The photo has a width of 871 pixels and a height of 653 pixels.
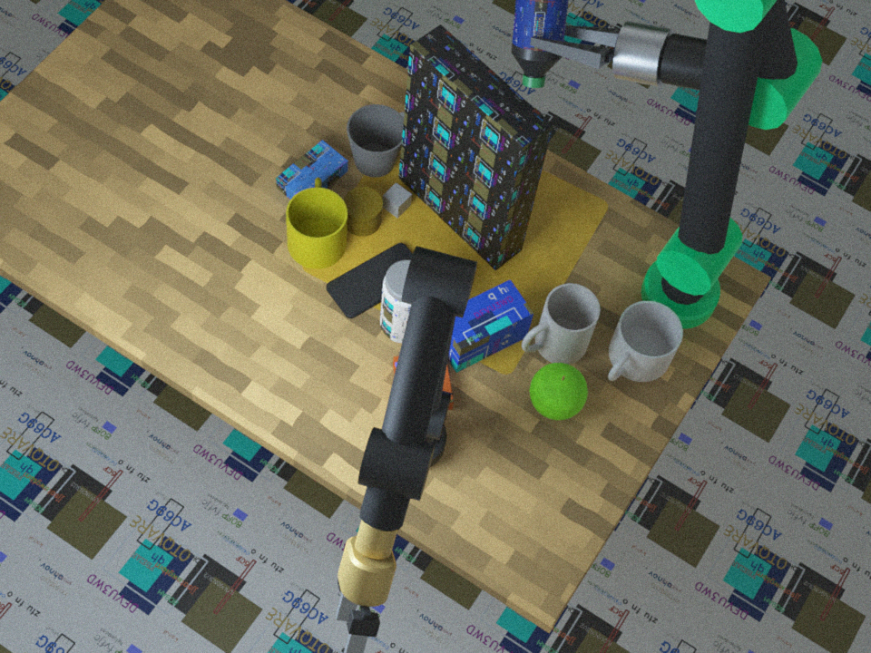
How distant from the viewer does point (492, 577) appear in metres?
1.86

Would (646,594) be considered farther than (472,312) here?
Yes

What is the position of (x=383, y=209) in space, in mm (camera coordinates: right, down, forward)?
(-80, -179, 2119)

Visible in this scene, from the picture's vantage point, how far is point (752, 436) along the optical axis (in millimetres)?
2808

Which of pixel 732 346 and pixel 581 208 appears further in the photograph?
pixel 732 346

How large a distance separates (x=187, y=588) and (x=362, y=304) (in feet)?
2.74

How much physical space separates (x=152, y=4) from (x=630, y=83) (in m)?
1.31

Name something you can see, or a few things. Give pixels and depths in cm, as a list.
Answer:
- bottle (539,25): 178.2 cm
- box (312,169): 210.8 cm

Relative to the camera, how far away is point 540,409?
1938 millimetres

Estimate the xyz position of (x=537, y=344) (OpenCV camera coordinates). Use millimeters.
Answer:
(147, 25, 1997)

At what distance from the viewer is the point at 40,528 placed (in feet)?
8.57

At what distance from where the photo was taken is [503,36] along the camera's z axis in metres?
3.24

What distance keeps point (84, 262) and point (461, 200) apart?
56.0 cm

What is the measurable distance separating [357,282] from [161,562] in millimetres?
848

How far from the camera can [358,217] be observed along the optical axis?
2053mm

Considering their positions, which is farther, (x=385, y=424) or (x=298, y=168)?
(x=298, y=168)

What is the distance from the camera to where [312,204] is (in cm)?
206.1

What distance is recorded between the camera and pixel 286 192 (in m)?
2.11
